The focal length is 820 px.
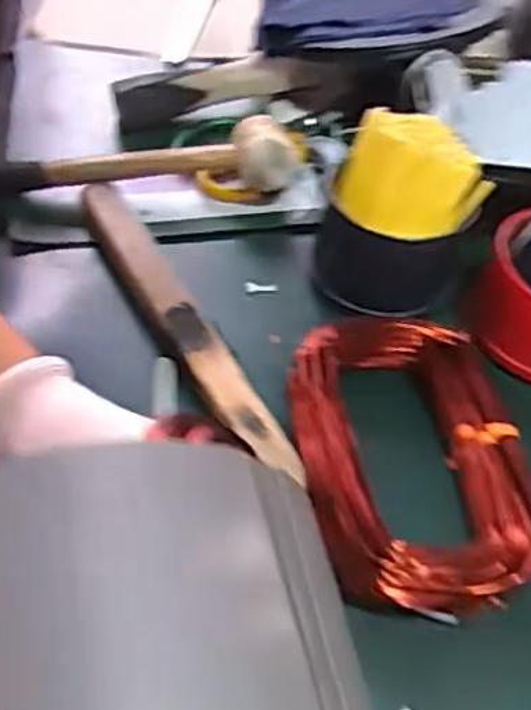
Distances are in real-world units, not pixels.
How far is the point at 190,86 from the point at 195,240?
16.1 centimetres

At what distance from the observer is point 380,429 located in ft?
1.655

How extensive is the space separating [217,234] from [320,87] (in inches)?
7.50

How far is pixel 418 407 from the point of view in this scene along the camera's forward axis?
0.504 metres

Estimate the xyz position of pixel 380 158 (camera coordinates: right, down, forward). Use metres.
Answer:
(0.075, -0.127, 0.530)

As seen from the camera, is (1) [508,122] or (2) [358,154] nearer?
(2) [358,154]

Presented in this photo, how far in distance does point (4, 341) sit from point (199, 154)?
0.295m

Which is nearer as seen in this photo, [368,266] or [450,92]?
[368,266]

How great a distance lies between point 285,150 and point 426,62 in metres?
0.146

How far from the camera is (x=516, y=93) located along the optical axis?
662 millimetres

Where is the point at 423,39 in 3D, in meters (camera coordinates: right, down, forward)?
(0.125, -0.250, 0.647)

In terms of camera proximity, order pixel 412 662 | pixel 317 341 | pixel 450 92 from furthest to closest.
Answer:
pixel 450 92 > pixel 317 341 > pixel 412 662

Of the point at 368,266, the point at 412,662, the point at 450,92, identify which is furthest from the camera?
the point at 450,92

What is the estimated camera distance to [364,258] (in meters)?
0.565

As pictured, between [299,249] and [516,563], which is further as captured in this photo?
[299,249]

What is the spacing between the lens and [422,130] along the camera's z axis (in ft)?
1.772

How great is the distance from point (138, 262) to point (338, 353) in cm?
14.5

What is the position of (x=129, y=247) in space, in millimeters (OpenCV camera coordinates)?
(-93, -74, 555)

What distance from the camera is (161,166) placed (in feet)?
1.982

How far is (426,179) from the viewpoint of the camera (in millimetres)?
522

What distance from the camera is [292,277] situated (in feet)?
1.919

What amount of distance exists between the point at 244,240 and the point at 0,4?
1319mm

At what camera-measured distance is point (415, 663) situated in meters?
0.402
